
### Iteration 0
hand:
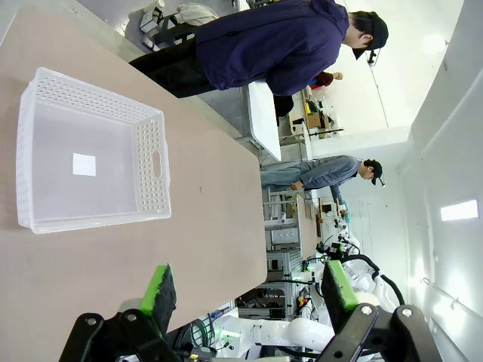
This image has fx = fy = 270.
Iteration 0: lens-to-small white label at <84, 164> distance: 40.6 centimeters

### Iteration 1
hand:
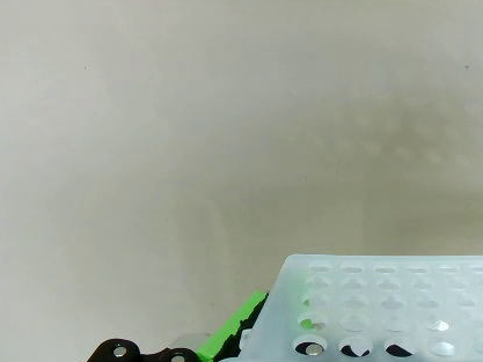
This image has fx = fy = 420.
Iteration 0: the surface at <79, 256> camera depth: 36.8 centimeters
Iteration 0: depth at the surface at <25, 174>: 24.9 centimeters
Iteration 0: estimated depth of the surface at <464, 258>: 219.5 centimeters
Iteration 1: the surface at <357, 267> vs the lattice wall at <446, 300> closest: the lattice wall at <446, 300>
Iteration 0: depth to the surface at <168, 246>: 58.7 centimeters
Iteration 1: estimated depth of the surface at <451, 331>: 9.5 centimeters
